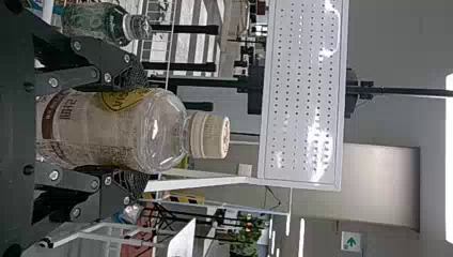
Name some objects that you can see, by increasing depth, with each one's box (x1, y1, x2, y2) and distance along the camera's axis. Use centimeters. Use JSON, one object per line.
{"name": "white perforated metal panel", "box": [259, 0, 347, 190], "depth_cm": 54.4}
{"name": "black metal stand", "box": [149, 66, 453, 118], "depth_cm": 148.6}
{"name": "green exit sign", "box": [341, 231, 361, 253], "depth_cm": 281.6}

